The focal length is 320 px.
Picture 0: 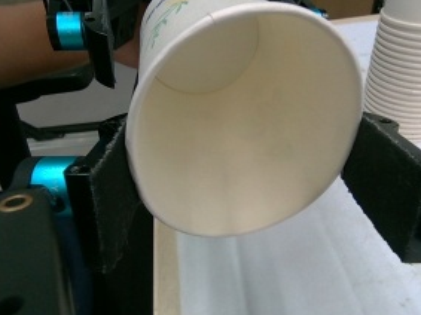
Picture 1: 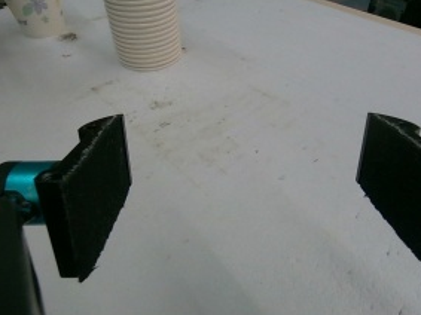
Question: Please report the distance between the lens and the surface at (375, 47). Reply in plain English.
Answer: Along the camera's viewing axis, the surface at (375, 47) is 371 mm out.

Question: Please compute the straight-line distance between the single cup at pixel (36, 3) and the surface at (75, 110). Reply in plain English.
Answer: A string stretched from the single cup at pixel (36, 3) to the surface at (75, 110) would measure 192 mm.

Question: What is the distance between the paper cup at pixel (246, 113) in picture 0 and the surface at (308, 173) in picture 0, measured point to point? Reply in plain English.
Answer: Straight-line distance, the paper cup at pixel (246, 113) in picture 0 to the surface at (308, 173) in picture 0: 40 mm.

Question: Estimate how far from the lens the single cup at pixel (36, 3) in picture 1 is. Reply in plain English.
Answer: Measured from the camera, the single cup at pixel (36, 3) in picture 1 is 390 mm away.

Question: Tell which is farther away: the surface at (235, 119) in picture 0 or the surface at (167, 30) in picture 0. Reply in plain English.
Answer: Of the pair the surface at (235, 119) in picture 0 and the surface at (167, 30) in picture 0, the one farther out is the surface at (235, 119) in picture 0.

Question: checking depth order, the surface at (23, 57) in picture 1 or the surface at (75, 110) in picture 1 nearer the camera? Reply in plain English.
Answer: Of the two, the surface at (23, 57) in picture 1 and the surface at (75, 110) in picture 1, the one nearest the camera is the surface at (75, 110) in picture 1.

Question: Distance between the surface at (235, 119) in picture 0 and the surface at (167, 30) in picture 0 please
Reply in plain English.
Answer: The distance separating the surface at (235, 119) in picture 0 and the surface at (167, 30) in picture 0 is roughly 60 mm.

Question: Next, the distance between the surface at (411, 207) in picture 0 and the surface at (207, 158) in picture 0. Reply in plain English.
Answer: From the surface at (411, 207) in picture 0 to the surface at (207, 158) in picture 0 it is 65 mm.

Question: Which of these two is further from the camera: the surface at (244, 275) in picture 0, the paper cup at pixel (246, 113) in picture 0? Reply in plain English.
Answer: Given the surface at (244, 275) in picture 0 and the paper cup at pixel (246, 113) in picture 0, the farther one from the lens is the surface at (244, 275) in picture 0.

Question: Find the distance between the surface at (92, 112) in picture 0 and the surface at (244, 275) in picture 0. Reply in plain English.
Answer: The Euclidean distance from the surface at (92, 112) in picture 0 to the surface at (244, 275) in picture 0 measures 1589 mm.

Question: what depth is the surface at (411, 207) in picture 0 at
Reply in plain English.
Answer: The distance between the lens and the surface at (411, 207) in picture 0 is 72 mm.

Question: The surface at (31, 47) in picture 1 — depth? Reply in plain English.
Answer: The camera sees the surface at (31, 47) in picture 1 at a depth of 401 mm.

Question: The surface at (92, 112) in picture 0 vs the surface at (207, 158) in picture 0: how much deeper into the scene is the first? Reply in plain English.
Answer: The surface at (92, 112) in picture 0 is more remote from the camera than the surface at (207, 158) in picture 0 by 1518 mm.

